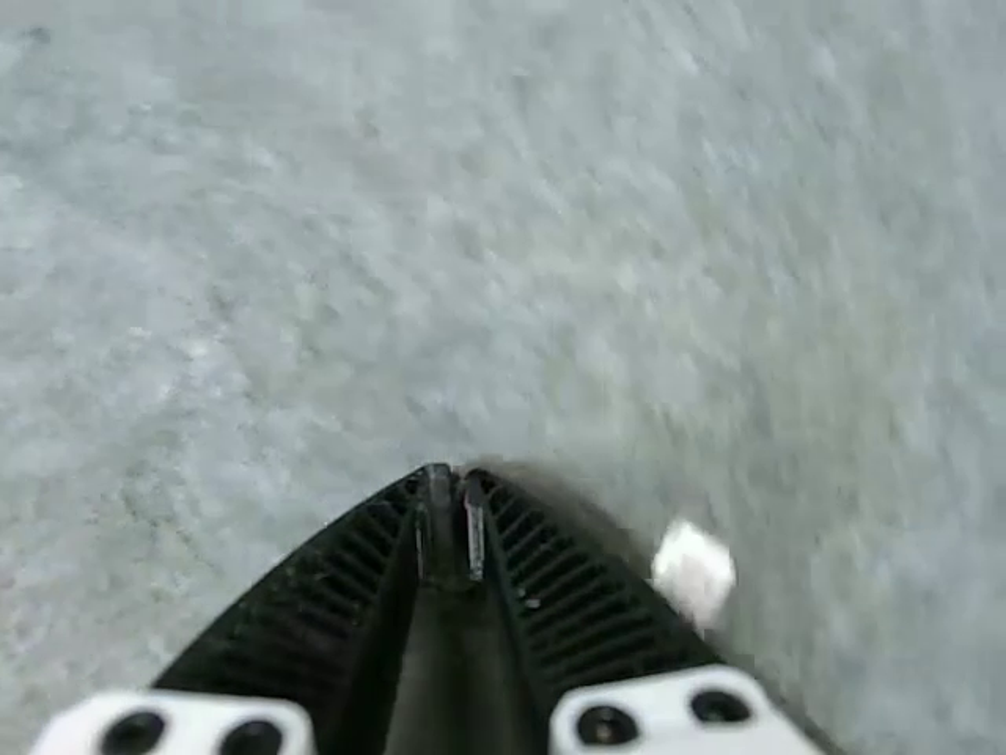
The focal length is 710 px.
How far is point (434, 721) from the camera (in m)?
0.134
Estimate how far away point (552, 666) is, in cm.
8.1
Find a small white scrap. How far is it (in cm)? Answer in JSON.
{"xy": [692, 576], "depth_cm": 15.0}
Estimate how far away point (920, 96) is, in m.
0.165
